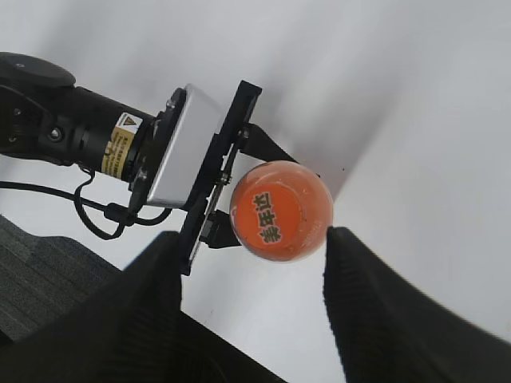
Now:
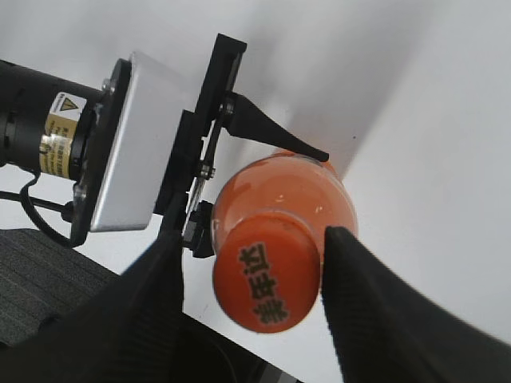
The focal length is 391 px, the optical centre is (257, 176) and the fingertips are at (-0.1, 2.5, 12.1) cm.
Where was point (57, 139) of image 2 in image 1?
[118, 145]
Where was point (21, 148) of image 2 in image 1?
[91, 150]
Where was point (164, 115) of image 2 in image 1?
[203, 130]
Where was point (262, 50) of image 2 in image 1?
[272, 99]
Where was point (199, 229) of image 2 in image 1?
[215, 226]
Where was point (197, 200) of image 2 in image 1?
[214, 205]
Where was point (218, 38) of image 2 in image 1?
[241, 83]
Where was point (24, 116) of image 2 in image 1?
[97, 126]
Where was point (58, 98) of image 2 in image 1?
[122, 116]
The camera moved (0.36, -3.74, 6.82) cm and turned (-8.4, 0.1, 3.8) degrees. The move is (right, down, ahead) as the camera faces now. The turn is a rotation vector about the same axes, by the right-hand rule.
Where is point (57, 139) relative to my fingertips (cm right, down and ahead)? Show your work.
In image 1: (118, 145)
Lens distortion: small
Corrected for the turn = (118, 145) rotated by (8.4, -0.1, -3.8) degrees = (111, 96)
Shift in x = 111 - 57 = 54 px
Pixels from centre = 111 - 257 = -146 px
Depth = (focal length × move right - pixels from centre × move ahead) / shift = (391 × 0.36 - (-146) × 6.82) / 54 = (140.76 - (-995.72)) / 54 = 1136.48 / 54 = 21.0 cm
Right of the camera = (x - centre x) × depth / focal length = (57 - 257) × 21.0 / 391 = -10.7 cm
Down from the camera = (y - centre y) × depth / focal length = (139 - 176) × 21.0 / 391 = -2.0 cm
Offset = (right, down, depth) - fingertips = (-10.7, -2.0, 21.0) - (-0.1, 2.5, 12.1) = (-10.6, -4.5, 8.9) cm
Would closing now pinch that exact spot? no
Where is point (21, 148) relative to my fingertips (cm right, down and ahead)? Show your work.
In image 1: (91, 150)
Lens distortion: small
Corrected for the turn = (91, 150) rotated by (8.4, -0.1, -3.8) degrees = (84, 103)
Shift in x = 84 - 21 = 63 px
Pixels from centre = 84 - 257 = -173 px
Depth = (focal length × move right - pixels from centre × move ahead) / shift = (391 × 0.36 - (-173) × 6.82) / 63 = (140.76 - (-1179.86)) / 63 = 1320.62 / 63 = 21.0 cm
Right of the camera ≈ -12.5 cm
Down from the camera ≈ -1.5 cm
Offset = (right, down, depth) - fingertips = (-12.5, -1.5, 21.0) - (-0.1, 2.5, 12.1) = (-12.4, -4.0, 8.9) cm
Would closing now pinch that exact spot? no
